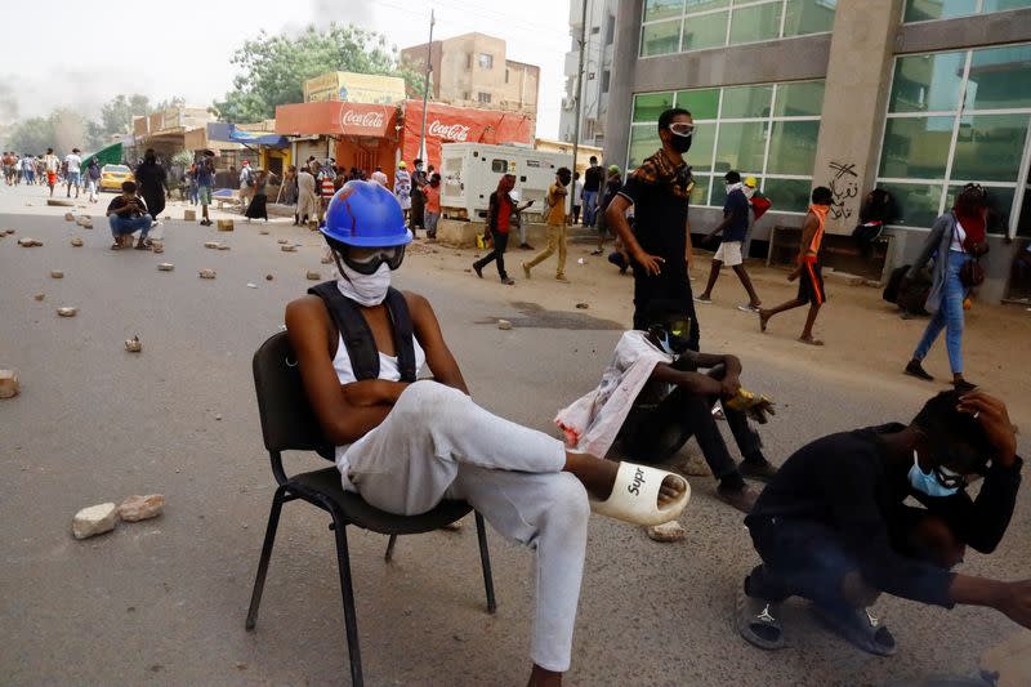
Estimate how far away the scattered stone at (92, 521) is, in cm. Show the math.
Endpoints: (71, 528), (118, 515)
Physical size ≈ 19.9 cm
Size in the image = √((118 − 71)² + (528 − 515)²) = 49 px
Focal length ≈ 730 px
Distance = focal length × physical size ÷ size in the image = 730 × 19.9 ÷ 49 = 296.5 cm
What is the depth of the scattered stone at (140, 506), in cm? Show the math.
Endpoints: (117, 510), (164, 507)
Physical size ≈ 20.2 cm
Size in the image = √((164 − 117)² + (510 − 507)²) = 47 px
Distance = focal length × physical size ÷ size in the image = 730 × 20.2 ÷ 47 = 313.7 cm
